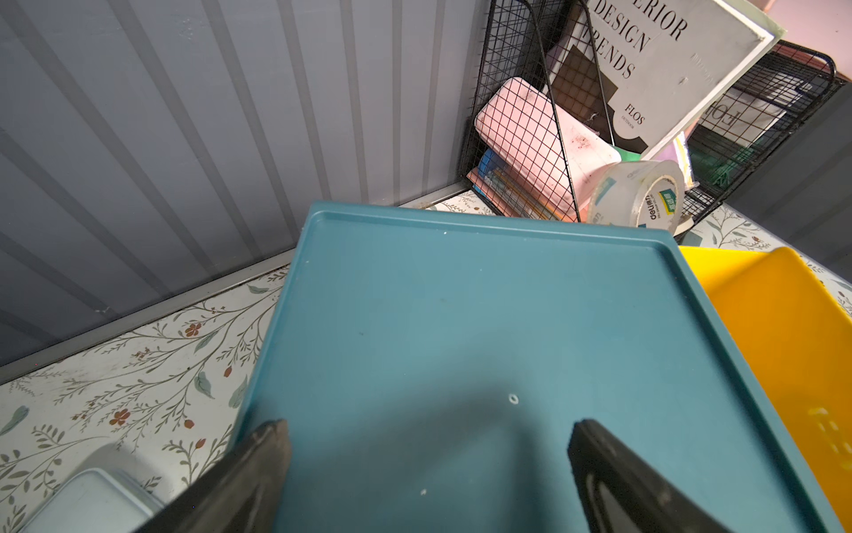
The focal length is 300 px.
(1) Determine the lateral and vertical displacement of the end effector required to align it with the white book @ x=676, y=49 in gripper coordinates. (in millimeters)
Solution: It's 244 mm to the right and 133 mm up in the gripper's frame.
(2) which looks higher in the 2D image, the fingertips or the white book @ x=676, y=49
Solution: In the 2D image, the white book @ x=676, y=49 appears higher than the fingertips.
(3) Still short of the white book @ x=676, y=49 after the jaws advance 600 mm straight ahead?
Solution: No
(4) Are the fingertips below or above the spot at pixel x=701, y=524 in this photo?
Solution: The fingertips appear above the spot at pixel x=701, y=524 in the photo.
